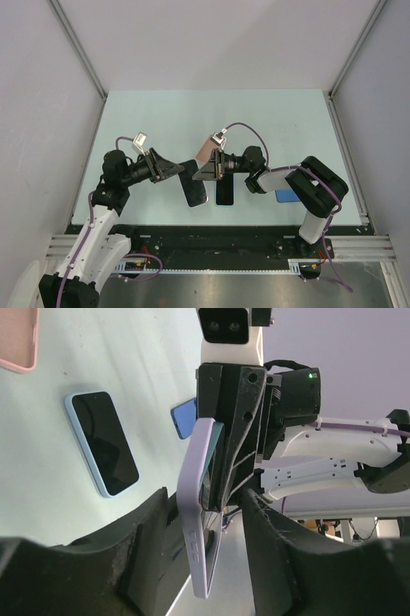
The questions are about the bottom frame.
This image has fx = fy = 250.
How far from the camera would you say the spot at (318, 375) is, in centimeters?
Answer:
28.5 centimeters
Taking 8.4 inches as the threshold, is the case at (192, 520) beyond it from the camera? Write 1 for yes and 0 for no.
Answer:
0
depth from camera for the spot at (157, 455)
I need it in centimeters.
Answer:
47.8 centimeters
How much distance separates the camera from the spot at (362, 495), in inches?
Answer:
31.9 inches
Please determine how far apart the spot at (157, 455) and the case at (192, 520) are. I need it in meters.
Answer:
0.353 meters
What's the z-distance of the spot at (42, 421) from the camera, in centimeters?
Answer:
29.2 centimeters
